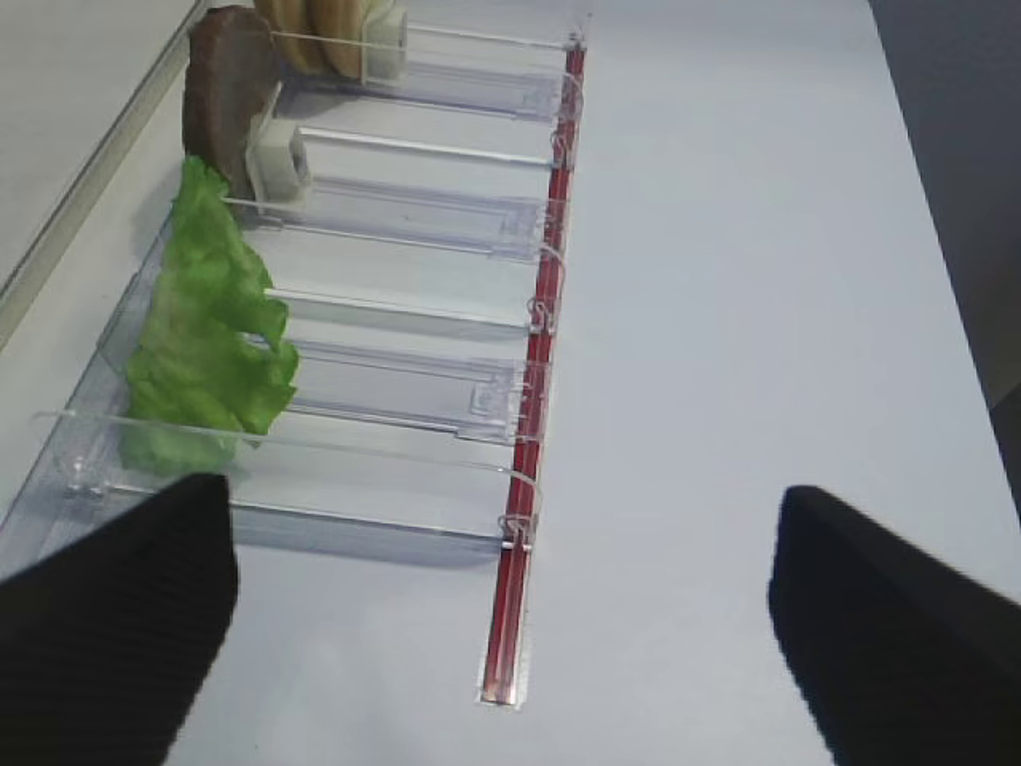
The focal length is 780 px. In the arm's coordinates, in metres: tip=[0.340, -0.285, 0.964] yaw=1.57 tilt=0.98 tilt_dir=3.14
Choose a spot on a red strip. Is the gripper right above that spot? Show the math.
Red strip: at (535, 401)
Going straight down, the gripper lands at: (502, 723)
Error right in the image ~ 0.013 m
Error up in the image ~ 0.128 m
Image right, in the arm's axes = (cos(yaw), sin(yaw)) = (cos(1.57), sin(1.57)) = (0.001, 1.000)
Image up, in the arm's axes = (-sin(yaw), cos(yaw)) = (-1.000, 0.001)
Move = error right * image right + error up * image up = 0.013 * (0.001, 1.000) + 0.128 * (-1.000, 0.001) = (-0.128, 0.013) m
New position = tip + move = (0.340, -0.285) + (-0.128, 0.013) = (0.212, -0.272) m
Distance to move = sqrt((-0.128)**2 + 0.013**2) = 0.129 m
Lined up (within 0.02 m)? 0.129 >= 0.02, so no
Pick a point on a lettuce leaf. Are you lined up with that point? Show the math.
Lettuce leaf: at (200, 342)
Going straight down, the gripper lands at: (502, 723)
Error right in the image ~ -0.109 m
Error up in the image ~ 0.113 m
Image right, in the arm's axes = (cos(yaw), sin(yaw)) = (cos(1.57), sin(1.57)) = (0.001, 1.000)
Image up, in the arm's axes = (-sin(yaw), cos(yaw)) = (-1.000, 0.001)
Move = error right * image right + error up * image up = -0.109 * (0.001, 1.000) + 0.113 * (-1.000, 0.001) = (-0.113, -0.109) m
New position = tip + move = (0.340, -0.285) + (-0.113, -0.109) = (0.227, -0.394) m
Distance to move = sqrt((-0.113)**2 + (-0.109)**2) = 0.157 m
Lined up (within 0.02 m)? 0.157 >= 0.02, so no
